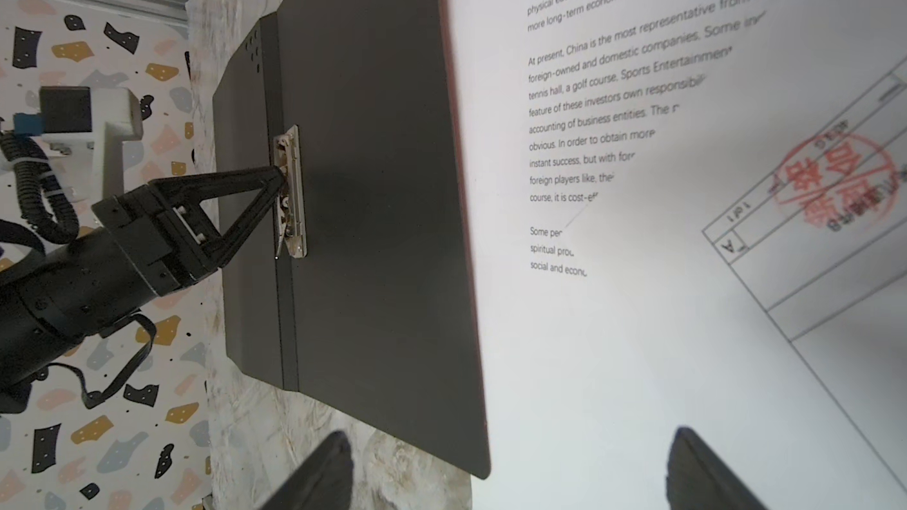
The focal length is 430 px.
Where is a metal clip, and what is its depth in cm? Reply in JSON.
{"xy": [285, 153], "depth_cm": 35.6}
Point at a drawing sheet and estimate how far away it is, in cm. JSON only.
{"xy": [792, 35], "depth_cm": 11.0}
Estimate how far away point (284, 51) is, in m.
0.362
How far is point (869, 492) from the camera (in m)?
0.102
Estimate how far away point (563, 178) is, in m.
0.163
